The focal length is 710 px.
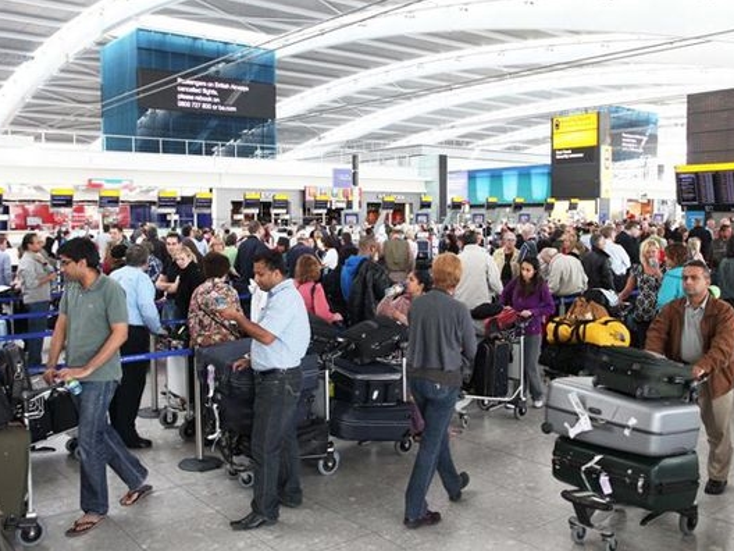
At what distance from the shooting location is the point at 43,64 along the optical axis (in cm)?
2619

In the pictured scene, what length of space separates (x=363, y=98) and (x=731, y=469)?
36873mm

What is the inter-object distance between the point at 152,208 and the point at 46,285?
13.8 meters

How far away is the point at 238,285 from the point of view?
8898mm

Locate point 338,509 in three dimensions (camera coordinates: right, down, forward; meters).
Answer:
(-0.18, 1.45, 4.46)

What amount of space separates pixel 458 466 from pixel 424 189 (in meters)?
27.3

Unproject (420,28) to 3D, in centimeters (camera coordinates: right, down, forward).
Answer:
(177, -816, 2309)

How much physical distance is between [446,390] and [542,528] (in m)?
1.00

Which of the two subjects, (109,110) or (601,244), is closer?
(601,244)

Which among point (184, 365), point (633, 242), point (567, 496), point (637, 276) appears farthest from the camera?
point (633, 242)

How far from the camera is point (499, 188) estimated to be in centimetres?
3313

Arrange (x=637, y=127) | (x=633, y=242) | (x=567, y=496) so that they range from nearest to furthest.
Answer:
(x=567, y=496)
(x=633, y=242)
(x=637, y=127)

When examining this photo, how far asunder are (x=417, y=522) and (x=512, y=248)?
6.38 metres

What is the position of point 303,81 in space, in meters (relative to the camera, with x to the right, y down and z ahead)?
(-3.17, -9.72, 35.11)

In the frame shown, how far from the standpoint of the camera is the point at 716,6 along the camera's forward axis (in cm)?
1877

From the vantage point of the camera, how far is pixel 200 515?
14.4ft

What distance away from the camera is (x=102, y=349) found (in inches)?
159

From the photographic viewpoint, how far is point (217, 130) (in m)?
25.7

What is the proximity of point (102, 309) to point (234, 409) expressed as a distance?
1.07 metres

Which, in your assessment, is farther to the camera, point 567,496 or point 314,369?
point 314,369

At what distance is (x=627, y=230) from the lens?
43.5 ft

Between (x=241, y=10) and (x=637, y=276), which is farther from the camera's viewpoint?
(x=241, y=10)

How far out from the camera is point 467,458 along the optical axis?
540 centimetres
